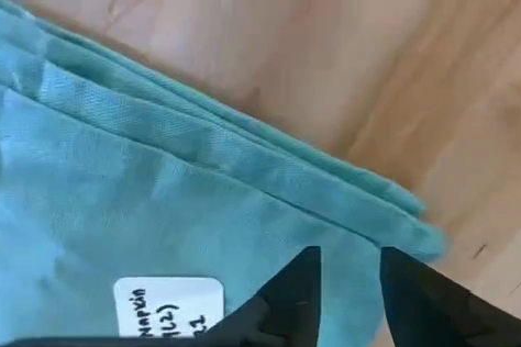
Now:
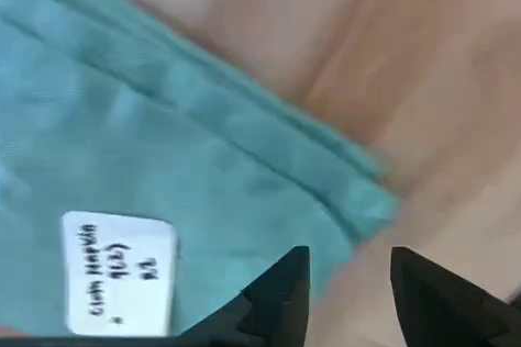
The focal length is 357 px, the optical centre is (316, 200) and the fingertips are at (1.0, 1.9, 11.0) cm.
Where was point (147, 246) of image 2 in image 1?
[197, 304]
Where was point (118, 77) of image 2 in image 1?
[159, 147]
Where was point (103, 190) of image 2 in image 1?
[153, 256]
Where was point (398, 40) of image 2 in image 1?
[431, 98]
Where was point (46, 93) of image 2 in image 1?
[95, 171]
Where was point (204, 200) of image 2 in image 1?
[250, 253]
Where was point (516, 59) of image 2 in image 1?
out of view
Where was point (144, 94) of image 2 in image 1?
[186, 160]
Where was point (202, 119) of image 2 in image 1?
[243, 177]
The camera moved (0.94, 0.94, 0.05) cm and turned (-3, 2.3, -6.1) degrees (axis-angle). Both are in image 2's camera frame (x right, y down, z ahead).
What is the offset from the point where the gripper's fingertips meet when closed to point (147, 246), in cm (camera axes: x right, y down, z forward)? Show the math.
Match in image 1: (197, 304)
Lens distortion: small
Corrected for the turn = (197, 304) rotated by (3, -2.3, 6.1) degrees = (173, 271)
Disparity in x = 173 - 147 = 26 px
Pixels from centre = 173 - 316 = -143 px
Depth = (focal length · move right - pixels from centre · move ahead) / disparity = (357 · 0.94 - (-143) · 0.05) / 26 = (335.58 - (-7.15)) / 26 = 342.73 / 26 = 13.2 cm
Right of the camera = (x - centre x) · depth / focal length = (147 - 316) · 13.2 / 357 = -6.2 cm
Down from the camera = (y - centre y) · depth / focal length = (246 - 200) · 13.2 / 357 = 1.7 cm
From the fingertips = (right, down, depth) - fingertips = (-6.2, 1.7, 13.2) - (1.0, 1.9, 11.0) = (-7.2, -0.2, 2.2) cm
Is that point where the fingertips would close? no
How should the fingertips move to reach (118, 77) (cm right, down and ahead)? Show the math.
Match in image 1: (159, 147)
Lens distortion: small
Corrected for the turn = (159, 147) rotated by (3, -2.3, 6.1) degrees = (148, 109)
Disparity in y = 109 - 77 = 32 px
Pixels from centre = 109 - 200 = -91 px
Depth = (focal length · move down - pixels from centre · move ahead) / disparity = (357 · 0.94 - (-91) · 0.05) / 32 = (335.58 - (-4.55)) / 32 = 340.13 / 32 = 10.6 cm
Right of the camera = (x - centre x) · depth / focal length = (118 - 316) · 10.6 / 357 = -5.9 cm
Down from the camera = (y - centre y) · depth / focal length = (77 - 200) · 10.6 / 357 = -3.7 cm
From the fingertips = (right, down, depth) - fingertips = (-5.9, -3.7, 10.6) - (1.0, 1.9, 11.0) = (-6.9, -5.6, -0.4) cm
Is that point where the fingertips would close? no
